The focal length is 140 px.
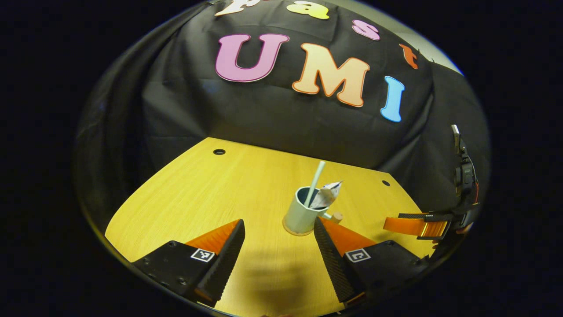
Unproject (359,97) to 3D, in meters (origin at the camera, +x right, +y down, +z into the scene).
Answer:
(0.361, -0.352, 0.519)

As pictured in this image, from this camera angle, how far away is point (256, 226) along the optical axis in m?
0.284

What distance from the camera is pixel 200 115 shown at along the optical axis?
53.0cm

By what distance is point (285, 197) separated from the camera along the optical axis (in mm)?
404

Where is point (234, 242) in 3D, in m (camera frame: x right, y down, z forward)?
(-0.042, 0.079, 0.101)

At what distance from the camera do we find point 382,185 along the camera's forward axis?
23.67 inches

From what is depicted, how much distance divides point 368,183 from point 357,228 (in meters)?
0.337

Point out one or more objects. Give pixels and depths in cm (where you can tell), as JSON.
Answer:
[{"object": "wooden desktop", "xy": [211, 189], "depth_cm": 35.0}, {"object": "white toothpaste tube", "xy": [327, 193], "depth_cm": 22.9}, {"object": "pale toothbrush", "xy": [315, 177]}, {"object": "coaster", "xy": [294, 233], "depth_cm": 28.4}, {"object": "pale green cup", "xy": [300, 216], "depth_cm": 25.9}]

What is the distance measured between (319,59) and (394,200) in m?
0.795

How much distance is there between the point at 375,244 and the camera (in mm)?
70

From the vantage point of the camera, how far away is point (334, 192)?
0.223 m

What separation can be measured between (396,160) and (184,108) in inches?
48.13

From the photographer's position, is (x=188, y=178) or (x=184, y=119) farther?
(x=184, y=119)

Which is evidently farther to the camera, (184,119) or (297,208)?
(184,119)

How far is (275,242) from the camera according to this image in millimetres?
256

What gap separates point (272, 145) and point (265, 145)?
3.3 centimetres

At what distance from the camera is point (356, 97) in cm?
52.2
